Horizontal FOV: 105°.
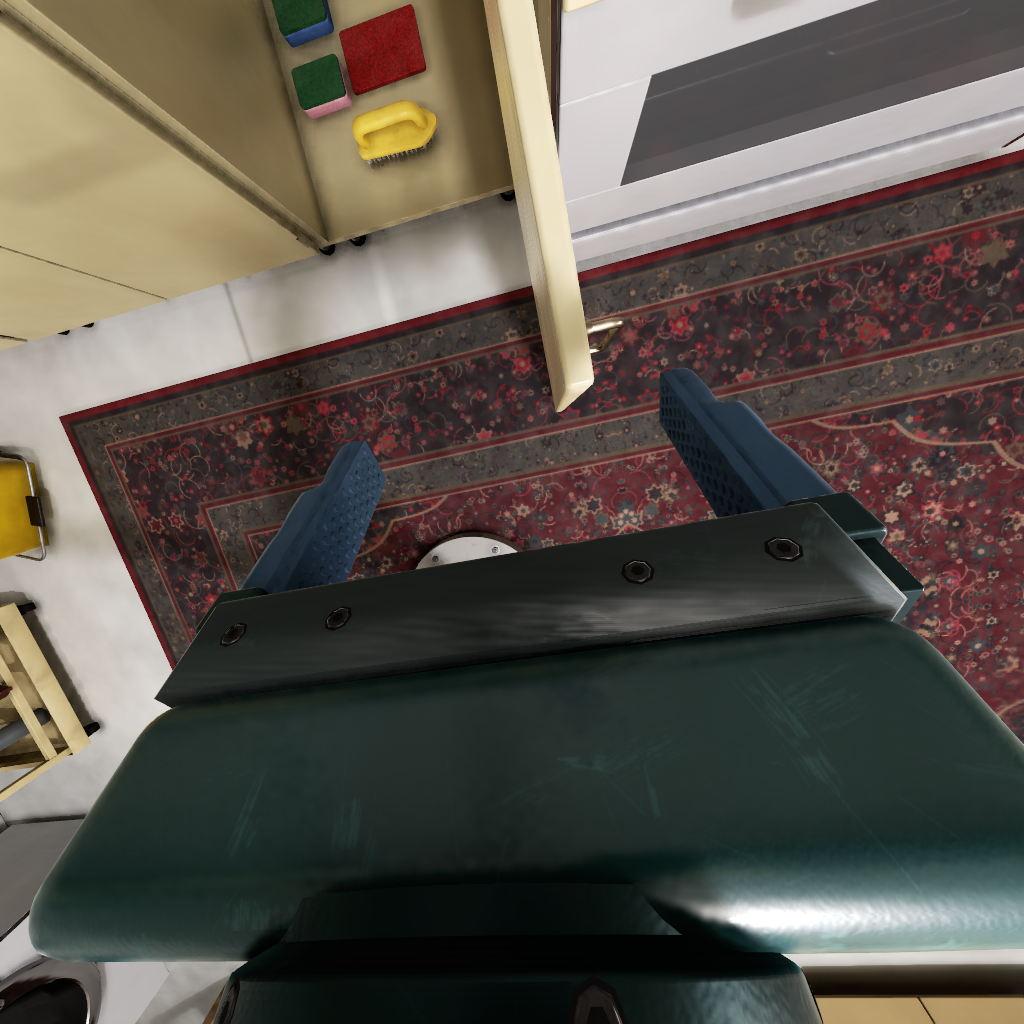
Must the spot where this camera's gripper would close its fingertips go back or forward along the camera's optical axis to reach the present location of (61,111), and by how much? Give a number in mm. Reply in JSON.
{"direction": "forward", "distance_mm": 288}

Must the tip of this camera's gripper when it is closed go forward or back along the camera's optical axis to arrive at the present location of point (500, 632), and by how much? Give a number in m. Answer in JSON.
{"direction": "back", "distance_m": 0.092}

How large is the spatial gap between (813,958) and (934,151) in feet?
7.308

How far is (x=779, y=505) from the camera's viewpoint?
0.261 ft

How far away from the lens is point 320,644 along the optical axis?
6.4 centimetres

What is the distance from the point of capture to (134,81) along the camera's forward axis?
0.448m

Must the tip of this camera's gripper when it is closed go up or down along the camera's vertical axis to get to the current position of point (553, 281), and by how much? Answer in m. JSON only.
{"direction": "up", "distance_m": 0.092}

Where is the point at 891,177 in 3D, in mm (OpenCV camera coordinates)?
(783, -690, 804)

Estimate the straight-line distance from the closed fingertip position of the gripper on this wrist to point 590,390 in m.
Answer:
0.868

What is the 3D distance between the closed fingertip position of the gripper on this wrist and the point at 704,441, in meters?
0.070

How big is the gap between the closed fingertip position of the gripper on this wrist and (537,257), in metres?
0.186

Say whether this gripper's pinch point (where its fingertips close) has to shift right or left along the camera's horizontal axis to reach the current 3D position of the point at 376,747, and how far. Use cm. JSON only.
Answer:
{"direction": "left", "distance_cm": 1.6}

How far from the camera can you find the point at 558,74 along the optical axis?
0.388 meters

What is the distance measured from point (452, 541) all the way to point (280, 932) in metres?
1.006

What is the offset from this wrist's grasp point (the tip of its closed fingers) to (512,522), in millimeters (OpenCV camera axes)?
(2, 59, 900)

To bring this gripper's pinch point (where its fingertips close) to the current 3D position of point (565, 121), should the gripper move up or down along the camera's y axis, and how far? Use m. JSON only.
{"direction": "up", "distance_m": 0.414}

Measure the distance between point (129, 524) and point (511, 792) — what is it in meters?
1.611

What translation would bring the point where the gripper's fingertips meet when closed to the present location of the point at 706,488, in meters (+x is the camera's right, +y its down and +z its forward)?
(0.056, 0.025, -0.039)

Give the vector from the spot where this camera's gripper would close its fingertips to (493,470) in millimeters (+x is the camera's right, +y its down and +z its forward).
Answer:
(-48, -78, 873)

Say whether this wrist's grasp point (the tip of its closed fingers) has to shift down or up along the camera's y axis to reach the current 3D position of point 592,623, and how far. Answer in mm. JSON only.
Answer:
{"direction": "down", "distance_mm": 47}
